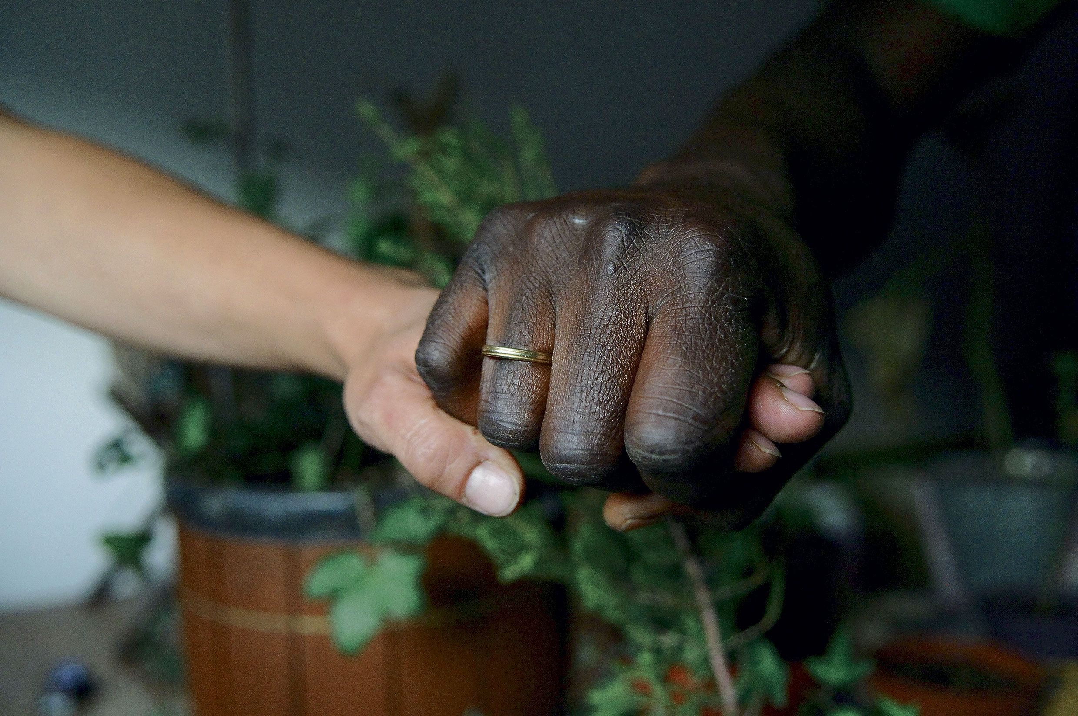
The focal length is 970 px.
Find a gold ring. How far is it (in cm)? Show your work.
Location: (517, 354)
Opposite edges: (483, 349), (550, 358)
Size in the image = √((550 − 483)² + (358 − 349)²) = 68 px
Physical size ≈ 2.0 cm
Depth = focal length × physical size / size in the image = 970 × 2.0 / 68 = 28.5 cm
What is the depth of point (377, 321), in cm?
37.4
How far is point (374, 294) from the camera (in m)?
0.382
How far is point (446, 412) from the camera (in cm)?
32.8
